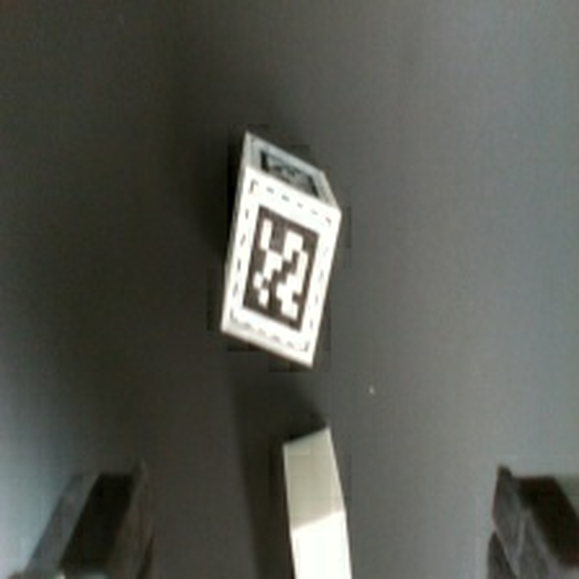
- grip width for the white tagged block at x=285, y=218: 3 cm
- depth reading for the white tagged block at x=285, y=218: 12 cm
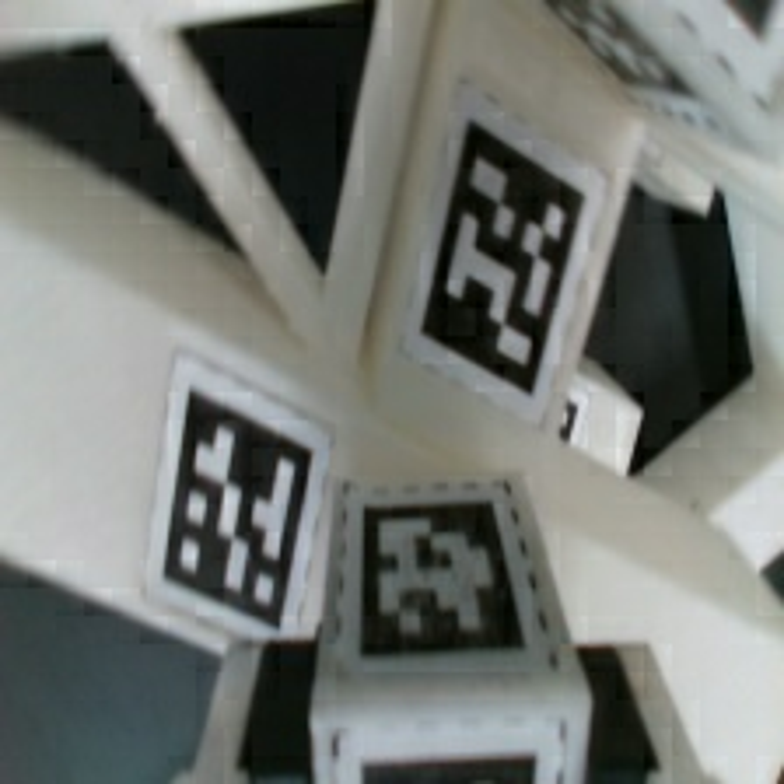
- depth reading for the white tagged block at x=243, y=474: 9 cm
